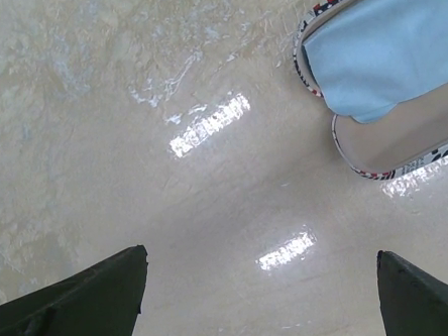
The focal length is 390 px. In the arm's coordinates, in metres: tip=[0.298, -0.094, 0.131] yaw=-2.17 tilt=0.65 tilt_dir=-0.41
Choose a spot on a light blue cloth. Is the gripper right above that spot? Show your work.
Light blue cloth: pixel (437, 28)
Going straight down, the gripper lands at: (292, 192)
Error right in the image ≈ 0.080 m
Error up in the image ≈ 0.099 m
Image right, in the arm's axes = (cos(yaw), sin(yaw)) = (cos(-2.17), sin(-2.17)) = (-0.564, -0.826)
Image up, in the arm's axes = (-sin(yaw), cos(yaw)) = (0.826, -0.564)
Move = error right × image right + error up × image up = 0.080 × (-0.564, -0.826) + 0.099 × (0.826, -0.564) = (0.037, -0.122) m
Target = tip + move = (0.298, -0.094) + (0.037, -0.122) = (0.335, -0.216) m
Distance to move = √(0.037² + (-0.122)²) = 0.127 m
Lined up (within 0.02 m)? 0.127 ≥ 0.02, so no
